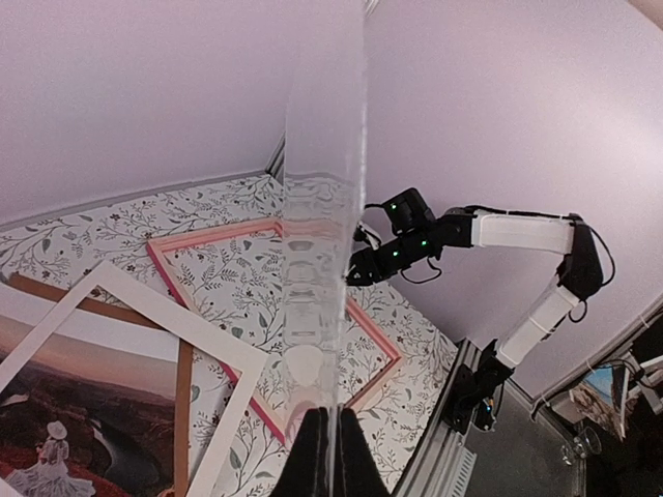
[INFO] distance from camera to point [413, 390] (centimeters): 64.1
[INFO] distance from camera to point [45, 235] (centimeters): 45.2
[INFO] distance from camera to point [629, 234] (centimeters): 59.1
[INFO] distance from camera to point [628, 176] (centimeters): 56.6
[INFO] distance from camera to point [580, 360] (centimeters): 71.0
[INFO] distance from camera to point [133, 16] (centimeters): 39.2
